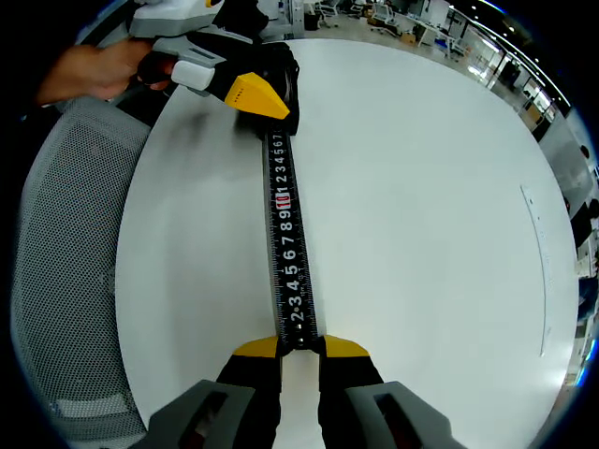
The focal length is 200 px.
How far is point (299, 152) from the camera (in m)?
0.162
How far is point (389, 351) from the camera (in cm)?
11.8
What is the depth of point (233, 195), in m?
0.154
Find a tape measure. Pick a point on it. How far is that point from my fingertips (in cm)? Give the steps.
Where the fingertips would meet: at (307, 328), depth: about 12.5 cm
Tape measure: at (290, 270), depth: about 11.6 cm
Forward = object depth - fingertip depth = 11.6 - 12.5 = -0.9 cm
Right of the fingertips: about -1.1 cm
Down from the fingertips: about -4.3 cm
Total distance = sqrt(forward^2 + right^2 + down^2) = sqrt((-0.9)^2 + (-1.1)^2 + (-4.3)^2) = 4.5 cm
